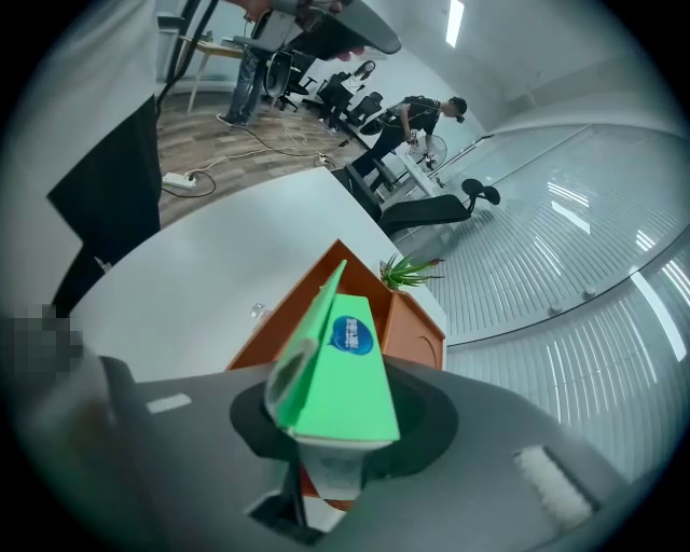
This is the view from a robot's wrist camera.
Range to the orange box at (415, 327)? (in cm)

approximately 22.1 cm

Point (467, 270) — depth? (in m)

approximately 0.590 m

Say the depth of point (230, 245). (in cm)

approximately 16.9 cm

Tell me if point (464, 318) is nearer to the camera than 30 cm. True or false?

false

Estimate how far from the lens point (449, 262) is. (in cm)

approximately 72.4 cm

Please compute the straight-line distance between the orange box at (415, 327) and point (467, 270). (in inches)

approximately 21.8 in

